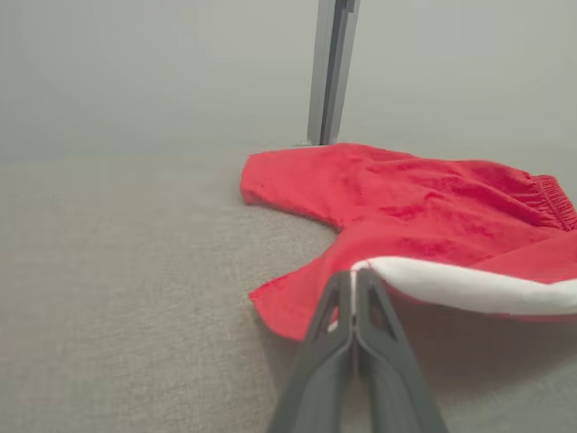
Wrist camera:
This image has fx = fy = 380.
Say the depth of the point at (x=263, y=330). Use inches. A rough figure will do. 9 in.
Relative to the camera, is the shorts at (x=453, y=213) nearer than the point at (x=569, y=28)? Yes.
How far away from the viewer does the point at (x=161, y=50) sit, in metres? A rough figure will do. 0.63 m.
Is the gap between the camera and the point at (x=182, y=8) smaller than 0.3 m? No.
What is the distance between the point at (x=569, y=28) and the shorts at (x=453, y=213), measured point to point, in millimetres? 773 mm.
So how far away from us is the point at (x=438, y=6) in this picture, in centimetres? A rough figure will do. 69 cm.
